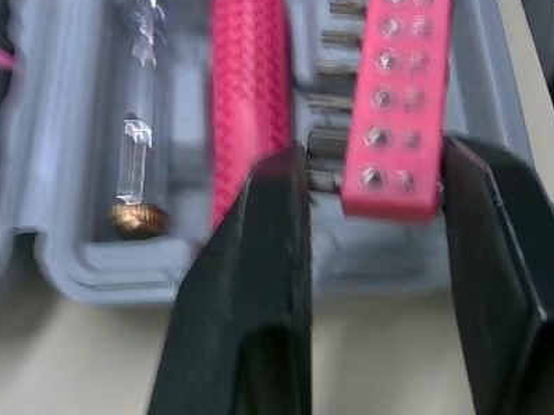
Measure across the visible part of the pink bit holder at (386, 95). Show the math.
Actual span ≈ 1.6 cm
Edge pixels: (354, 92), (445, 101)
Span in the image = √((445 - 354)² + (101 - 92)²) = 91 px
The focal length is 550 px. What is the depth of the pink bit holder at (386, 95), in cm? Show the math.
Depth = focal length × actual span / span in the image = 550 × 1.6 / 91 = 9.7 cm
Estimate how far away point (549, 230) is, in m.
0.066
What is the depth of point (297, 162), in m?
0.086
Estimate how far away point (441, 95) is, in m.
0.097
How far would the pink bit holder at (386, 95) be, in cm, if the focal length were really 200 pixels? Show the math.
Depth = focal length × actual span / span in the image = 200 × 1.6 / 91 = 3.5 cm
